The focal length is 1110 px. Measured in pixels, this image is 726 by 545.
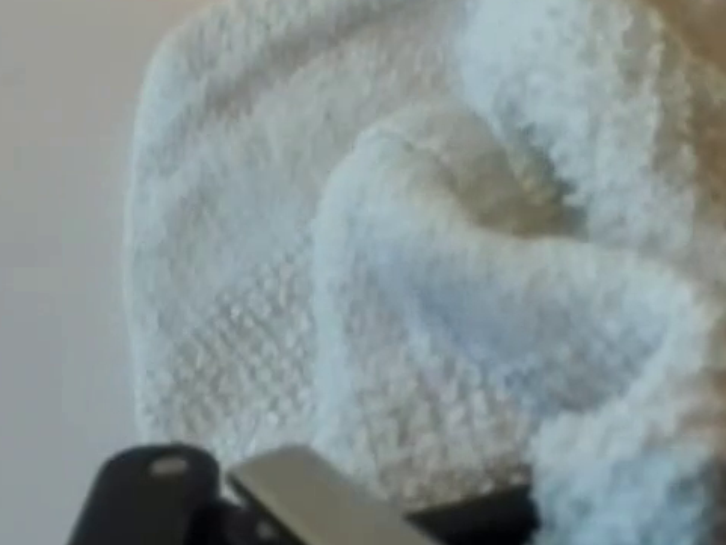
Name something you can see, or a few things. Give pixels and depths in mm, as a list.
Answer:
- towel [521, 293]: 125 mm

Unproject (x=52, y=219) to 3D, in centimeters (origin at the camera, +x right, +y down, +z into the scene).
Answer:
(-5.9, -1.0, 21.5)

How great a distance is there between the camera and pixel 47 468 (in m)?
0.220

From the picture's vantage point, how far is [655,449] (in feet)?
0.340

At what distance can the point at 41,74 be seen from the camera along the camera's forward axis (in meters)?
0.212

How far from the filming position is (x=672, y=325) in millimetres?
111

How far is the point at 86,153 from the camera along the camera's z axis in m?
0.213

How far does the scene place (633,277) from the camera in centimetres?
11.7

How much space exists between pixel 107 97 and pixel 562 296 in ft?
0.393

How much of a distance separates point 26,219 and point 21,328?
0.021 meters

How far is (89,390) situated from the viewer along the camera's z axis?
0.715 ft

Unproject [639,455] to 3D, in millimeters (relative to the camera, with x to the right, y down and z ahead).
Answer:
(26, 17, 104)

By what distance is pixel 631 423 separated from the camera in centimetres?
10.6
